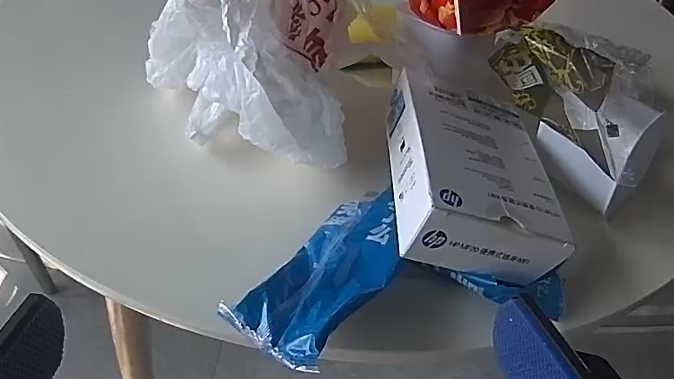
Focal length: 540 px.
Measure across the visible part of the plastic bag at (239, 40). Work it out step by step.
True span ≈ 11.6 cm
Edge pixels: (149, 33), (340, 48)
Span in the image = √((340 − 149)² + (48 − 33)²) = 192 px
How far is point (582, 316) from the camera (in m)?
0.22
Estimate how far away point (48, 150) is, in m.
0.32
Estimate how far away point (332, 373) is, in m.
0.95
